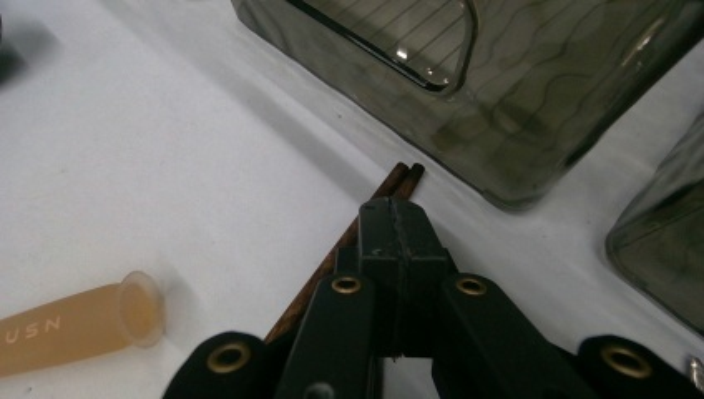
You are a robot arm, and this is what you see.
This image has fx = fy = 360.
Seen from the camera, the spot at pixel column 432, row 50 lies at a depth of 14.0 cm.
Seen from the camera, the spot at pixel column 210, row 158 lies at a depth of 13.1 cm.
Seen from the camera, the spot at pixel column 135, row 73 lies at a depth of 15.2 cm.
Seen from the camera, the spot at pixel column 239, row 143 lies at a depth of 13.3 cm.
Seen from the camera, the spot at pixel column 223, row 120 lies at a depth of 13.8 cm.
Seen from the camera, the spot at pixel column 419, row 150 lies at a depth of 12.7 cm.
